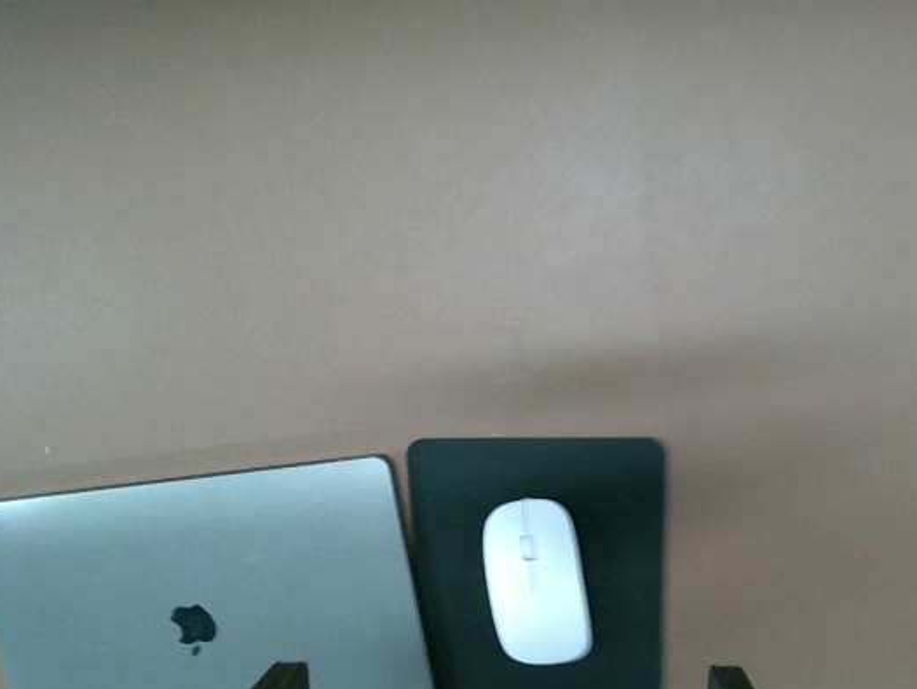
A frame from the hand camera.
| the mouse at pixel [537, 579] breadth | 0.060 meters |
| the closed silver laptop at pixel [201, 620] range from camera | 0.446 meters |
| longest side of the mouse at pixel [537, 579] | 0.109 meters |
